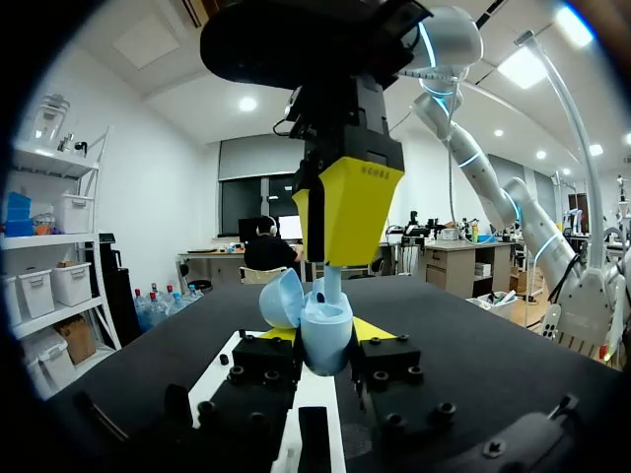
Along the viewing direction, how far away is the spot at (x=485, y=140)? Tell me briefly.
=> Close to 2.43 meters.
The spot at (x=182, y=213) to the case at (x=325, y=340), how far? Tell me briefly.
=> Looks like 2.94 meters.
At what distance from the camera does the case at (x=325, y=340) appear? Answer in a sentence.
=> The depth is 0.08 meters.
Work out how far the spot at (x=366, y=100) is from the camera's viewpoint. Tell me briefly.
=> Roughly 0.07 meters.
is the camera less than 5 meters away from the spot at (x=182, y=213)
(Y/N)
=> Y.
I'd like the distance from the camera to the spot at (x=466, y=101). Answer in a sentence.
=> The spot at (x=466, y=101) sits about 1.61 meters away.
